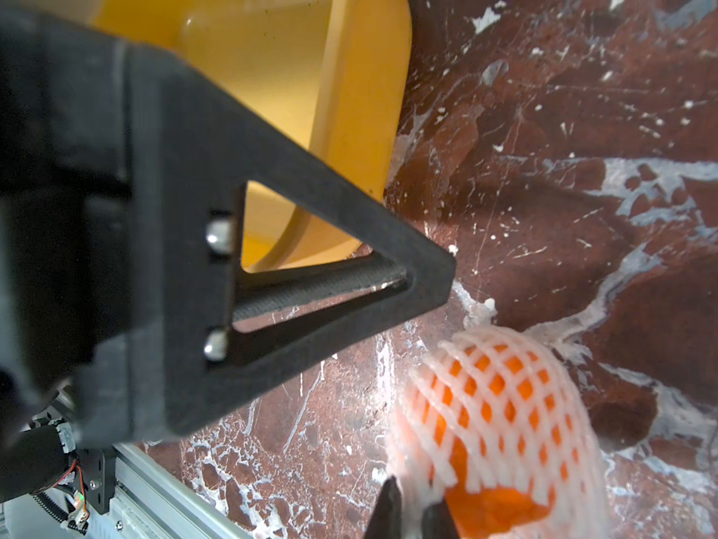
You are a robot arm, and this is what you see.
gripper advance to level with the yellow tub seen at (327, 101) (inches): 2.7
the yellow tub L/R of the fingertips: left
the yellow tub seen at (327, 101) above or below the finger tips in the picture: above
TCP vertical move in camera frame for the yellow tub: up
